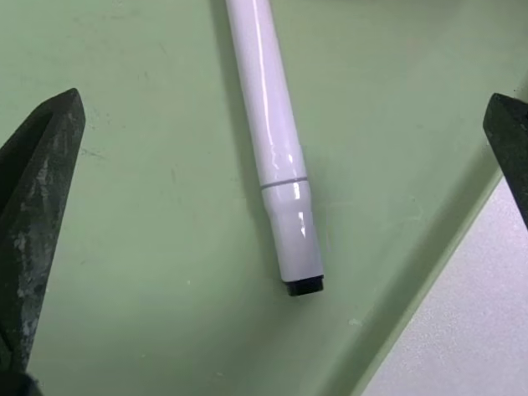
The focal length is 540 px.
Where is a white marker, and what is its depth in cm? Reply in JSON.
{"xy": [277, 151], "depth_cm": 17.9}
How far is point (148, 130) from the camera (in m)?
0.20
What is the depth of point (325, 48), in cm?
20.1
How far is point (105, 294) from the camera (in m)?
0.18
